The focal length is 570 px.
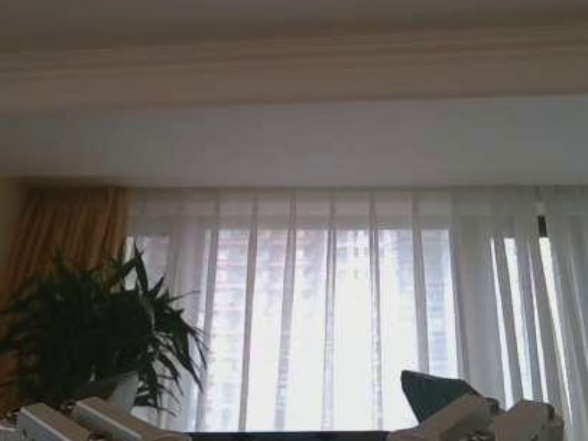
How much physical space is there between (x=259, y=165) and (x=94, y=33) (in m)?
0.820

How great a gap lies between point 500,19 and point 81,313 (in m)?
1.637

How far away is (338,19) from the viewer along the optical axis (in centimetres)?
193.7

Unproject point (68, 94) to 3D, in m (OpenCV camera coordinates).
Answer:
(-0.815, -0.456, 2.017)

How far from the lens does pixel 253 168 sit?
2.441 metres

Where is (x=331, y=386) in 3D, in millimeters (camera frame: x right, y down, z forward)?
(157, 704, 2401)

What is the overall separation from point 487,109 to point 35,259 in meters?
2.017

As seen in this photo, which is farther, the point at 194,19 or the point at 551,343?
the point at 551,343

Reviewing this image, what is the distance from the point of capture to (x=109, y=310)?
5.498ft

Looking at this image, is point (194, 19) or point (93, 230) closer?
point (194, 19)

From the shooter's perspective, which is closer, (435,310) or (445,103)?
(445,103)

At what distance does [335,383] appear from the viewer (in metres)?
2.403

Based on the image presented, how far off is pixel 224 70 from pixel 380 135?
0.620 meters

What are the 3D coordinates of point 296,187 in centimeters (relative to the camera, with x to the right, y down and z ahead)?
(1.0, -16.0, 279.4)

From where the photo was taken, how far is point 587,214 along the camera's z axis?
8.836ft

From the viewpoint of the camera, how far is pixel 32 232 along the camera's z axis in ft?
8.599

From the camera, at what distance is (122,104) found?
199.7cm

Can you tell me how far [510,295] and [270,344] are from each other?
3.475 feet

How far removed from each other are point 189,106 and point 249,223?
0.870 meters

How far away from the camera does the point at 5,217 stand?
2534 millimetres

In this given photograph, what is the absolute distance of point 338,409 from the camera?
2.360 m
